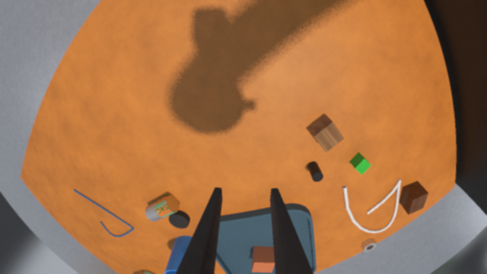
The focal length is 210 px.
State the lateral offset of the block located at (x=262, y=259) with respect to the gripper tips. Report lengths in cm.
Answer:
right: 3.4 cm
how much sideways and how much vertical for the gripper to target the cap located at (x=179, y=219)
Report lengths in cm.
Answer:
left: 12.4 cm; down: 21.3 cm
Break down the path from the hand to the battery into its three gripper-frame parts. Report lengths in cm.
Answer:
left: 14.2 cm; down: 16.8 cm; forward: 14.6 cm
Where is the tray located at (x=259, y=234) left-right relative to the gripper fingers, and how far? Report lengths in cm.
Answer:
right: 2.5 cm
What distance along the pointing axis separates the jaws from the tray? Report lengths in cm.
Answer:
17.0 cm
